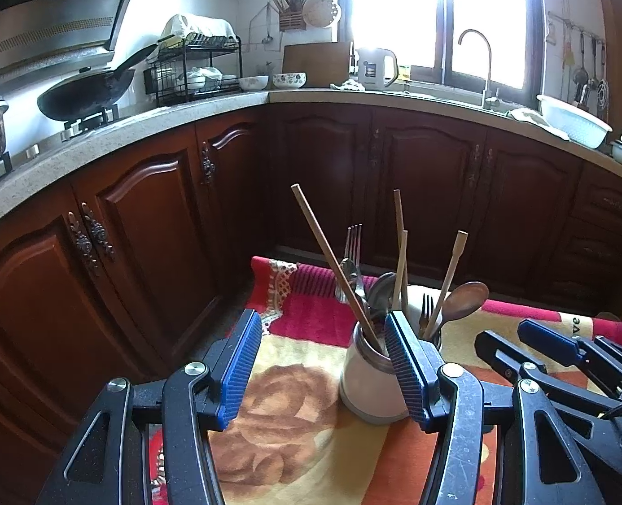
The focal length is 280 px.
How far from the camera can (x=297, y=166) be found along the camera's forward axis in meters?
1.076

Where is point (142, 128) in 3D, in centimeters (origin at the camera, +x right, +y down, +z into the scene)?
(-38.9, -28.2, 50.2)

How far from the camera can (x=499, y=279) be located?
0.990 m

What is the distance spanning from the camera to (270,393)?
1.041 feet

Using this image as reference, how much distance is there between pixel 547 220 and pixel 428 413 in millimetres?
1123

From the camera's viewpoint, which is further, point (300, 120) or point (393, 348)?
point (300, 120)

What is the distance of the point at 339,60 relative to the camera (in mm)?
1204

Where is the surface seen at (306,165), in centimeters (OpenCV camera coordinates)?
(-1.8, -34.6, 106.2)

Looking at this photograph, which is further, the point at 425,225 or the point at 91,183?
the point at 425,225

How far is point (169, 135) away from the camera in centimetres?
60.5

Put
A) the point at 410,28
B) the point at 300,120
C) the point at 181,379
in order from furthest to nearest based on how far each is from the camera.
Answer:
the point at 410,28, the point at 300,120, the point at 181,379

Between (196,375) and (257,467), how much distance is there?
0.251m

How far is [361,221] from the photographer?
1116 millimetres

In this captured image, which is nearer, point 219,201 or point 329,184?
point 219,201

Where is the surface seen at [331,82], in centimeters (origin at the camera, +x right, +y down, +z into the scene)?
(10.0, -89.8, 126.0)

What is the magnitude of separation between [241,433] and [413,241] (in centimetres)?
98.2

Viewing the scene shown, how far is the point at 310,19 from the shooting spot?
3.609 ft

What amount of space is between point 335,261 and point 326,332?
8.06 inches

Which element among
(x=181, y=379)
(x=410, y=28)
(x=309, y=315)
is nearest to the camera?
(x=181, y=379)

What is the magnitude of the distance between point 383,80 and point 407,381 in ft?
4.466

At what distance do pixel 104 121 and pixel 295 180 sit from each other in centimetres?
77.5

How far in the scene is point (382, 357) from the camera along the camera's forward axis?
0.721 ft

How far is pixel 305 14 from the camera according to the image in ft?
3.559
